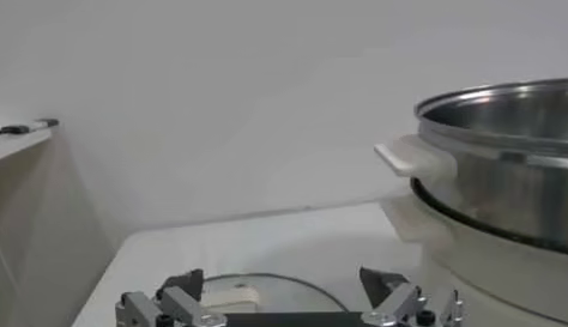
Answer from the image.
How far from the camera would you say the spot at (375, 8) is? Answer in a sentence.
The spot at (375, 8) appears at a camera distance of 65.2 cm.
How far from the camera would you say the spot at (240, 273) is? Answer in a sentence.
The spot at (240, 273) appears at a camera distance of 54.2 cm.
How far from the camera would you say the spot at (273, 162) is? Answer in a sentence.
The spot at (273, 162) appears at a camera distance of 70.9 cm.
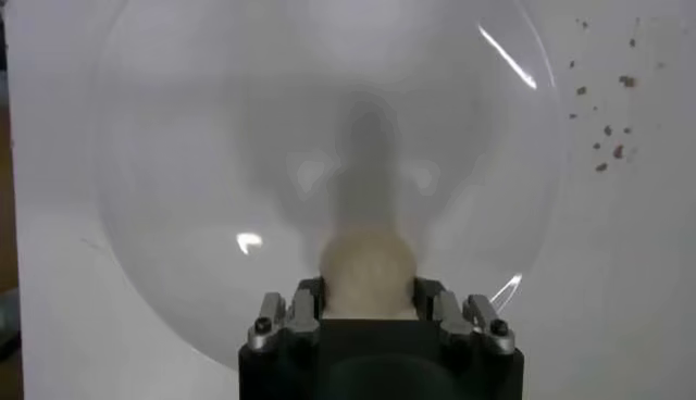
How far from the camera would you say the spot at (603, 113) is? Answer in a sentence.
The spot at (603, 113) appears at a camera distance of 27.6 cm.
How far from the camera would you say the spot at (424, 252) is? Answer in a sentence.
The spot at (424, 252) appears at a camera distance of 27.0 cm.
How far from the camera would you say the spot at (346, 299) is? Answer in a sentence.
The spot at (346, 299) appears at a camera distance of 21.8 cm.
